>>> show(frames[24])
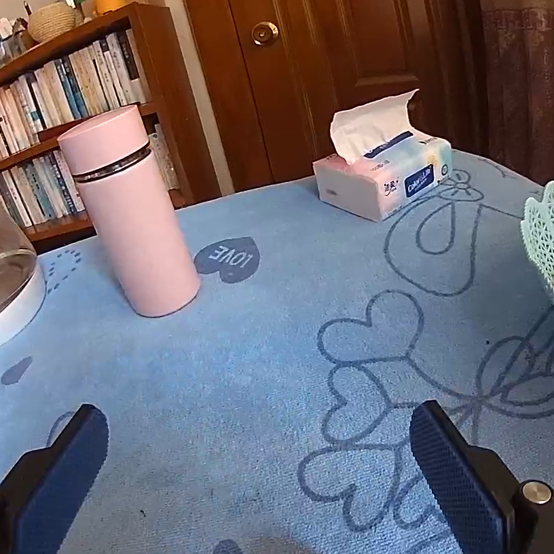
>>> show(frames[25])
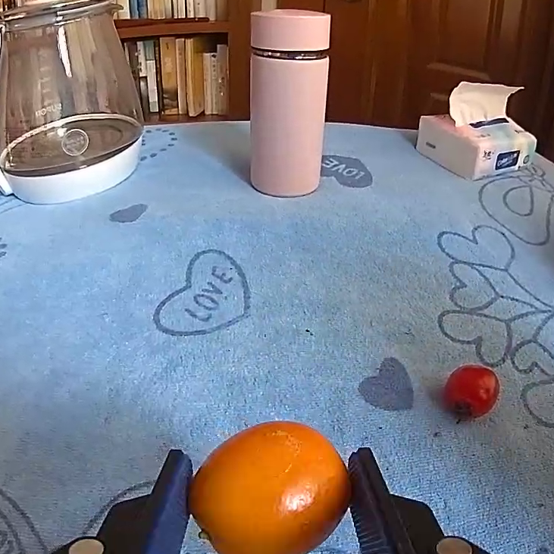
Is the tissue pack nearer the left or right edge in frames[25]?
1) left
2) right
2)
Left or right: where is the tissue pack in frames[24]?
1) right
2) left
1)
